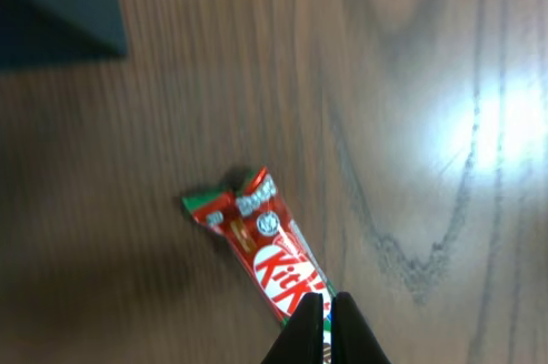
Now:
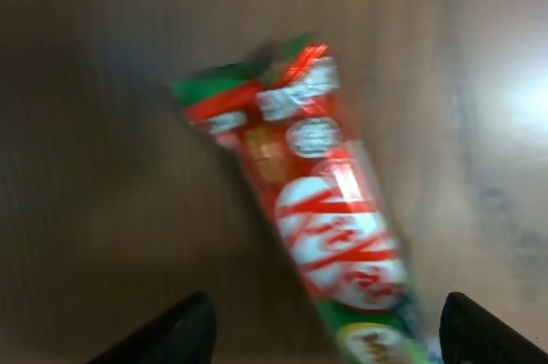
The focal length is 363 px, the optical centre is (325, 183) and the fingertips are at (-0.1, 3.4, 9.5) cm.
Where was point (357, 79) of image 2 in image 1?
[290, 182]
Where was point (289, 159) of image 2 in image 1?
[257, 236]
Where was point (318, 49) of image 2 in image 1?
[264, 171]
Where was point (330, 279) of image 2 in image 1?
[289, 304]
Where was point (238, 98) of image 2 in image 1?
[223, 204]
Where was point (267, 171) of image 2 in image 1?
[246, 244]
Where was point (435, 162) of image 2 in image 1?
[347, 225]
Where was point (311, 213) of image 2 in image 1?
[274, 266]
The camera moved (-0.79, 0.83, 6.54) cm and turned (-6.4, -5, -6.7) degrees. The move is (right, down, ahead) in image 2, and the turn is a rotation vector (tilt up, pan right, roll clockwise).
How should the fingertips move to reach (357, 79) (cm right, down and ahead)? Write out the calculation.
Match in image 1: (290, 182)
Lens distortion: small
Corrected for the turn = (290, 182) rotated by (6.4, 5, 6.7) degrees = (324, 139)
Disparity in y = 139 - 79 = 60 px
Pixels from centre = 139 - 183 = -44 px
Depth = (focal length * move down - pixels from centre * move ahead) / disparity = (363 * 0.83 - (-44) * 6.54) / 60 = (301.29 - (-287.76)) / 60 = 589.05 / 60 = 9.8 cm
Right of the camera = (x - centre x) * depth / focal length = (357 - 325) * 9.8 / 363 = 0.9 cm
Down from the camera = (y - centre y) * depth / focal length = (79 - 183) * 9.8 / 363 = -2.8 cm
From the fingertips = (right, down, depth) - fingertips = (0.9, -2.8, 9.8) - (-0.1, 3.4, 9.5) = (1.0, -6.2, 0.3) cm
Between the fingers? no
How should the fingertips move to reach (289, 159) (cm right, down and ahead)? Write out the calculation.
Match in image 1: (257, 236)
Lens distortion: small
Corrected for the turn = (257, 236) rotated by (6.4, 5, 6.7) degrees = (287, 188)
Disparity in y = 188 - 159 = 29 px
Pixels from centre = 188 - 183 = 5 px
Depth = (focal length * move down - pixels from centre * move ahead) / disparity = (363 * 0.83 - 5 * 6.54) / 29 = (301.29 - 32.7) / 29 = 268.59 / 29 = 9.3 cm
Right of the camera = (x - centre x) * depth / focal length = (289 - 325) * 9.3 / 363 = -0.9 cm
Down from the camera = (y - centre y) * depth / focal length = (159 - 183) * 9.3 / 363 = -0.6 cm
From the fingertips = (right, down, depth) - fingertips = (-0.9, -0.6, 9.3) - (-0.1, 3.4, 9.5) = (-0.8, -4.0, -0.2) cm
Between the fingers? no
